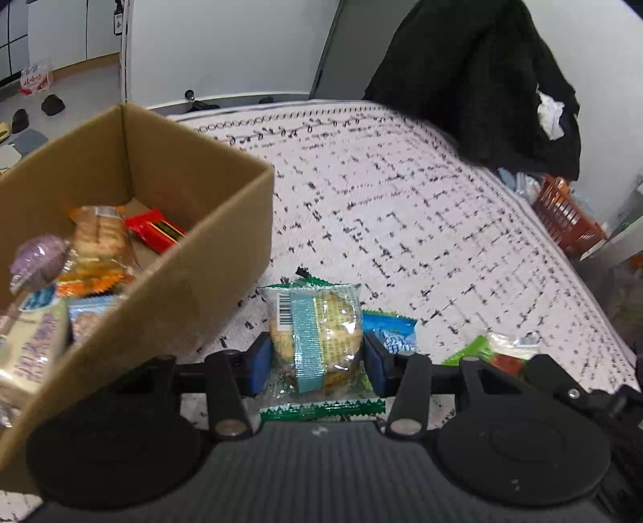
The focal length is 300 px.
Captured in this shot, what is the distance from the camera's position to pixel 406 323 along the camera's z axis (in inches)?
7.80

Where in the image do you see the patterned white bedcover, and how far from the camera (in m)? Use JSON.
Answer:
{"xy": [422, 209], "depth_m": 0.297}

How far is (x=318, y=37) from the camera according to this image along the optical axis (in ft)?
3.55

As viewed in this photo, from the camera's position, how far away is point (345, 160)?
31.8cm

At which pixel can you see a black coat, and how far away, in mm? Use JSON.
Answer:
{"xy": [482, 81], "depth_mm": 330}

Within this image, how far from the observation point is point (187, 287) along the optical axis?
11.6cm

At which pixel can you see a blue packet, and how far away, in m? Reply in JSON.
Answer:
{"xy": [392, 331], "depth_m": 0.194}

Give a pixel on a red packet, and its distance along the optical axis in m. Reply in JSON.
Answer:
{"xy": [154, 231], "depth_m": 0.184}

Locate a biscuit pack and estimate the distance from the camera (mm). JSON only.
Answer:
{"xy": [98, 237], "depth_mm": 137}

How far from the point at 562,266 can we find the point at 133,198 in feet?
1.70

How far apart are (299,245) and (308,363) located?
0.12m

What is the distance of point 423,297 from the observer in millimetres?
230

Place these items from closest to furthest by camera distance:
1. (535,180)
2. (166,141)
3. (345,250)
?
(166,141) → (345,250) → (535,180)

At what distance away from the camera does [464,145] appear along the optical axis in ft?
1.25

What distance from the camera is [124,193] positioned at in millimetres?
205

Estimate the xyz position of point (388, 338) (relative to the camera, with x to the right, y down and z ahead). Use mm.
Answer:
(46, 45, 188)

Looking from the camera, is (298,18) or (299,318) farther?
(298,18)

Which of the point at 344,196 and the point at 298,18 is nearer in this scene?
the point at 344,196

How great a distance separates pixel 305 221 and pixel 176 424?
0.682 ft

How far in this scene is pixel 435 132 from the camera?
43.0 cm

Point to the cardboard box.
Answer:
(193, 225)

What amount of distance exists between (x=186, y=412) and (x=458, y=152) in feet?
1.54

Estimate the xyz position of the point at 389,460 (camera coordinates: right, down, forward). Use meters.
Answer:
(0.014, 0.038, 0.049)
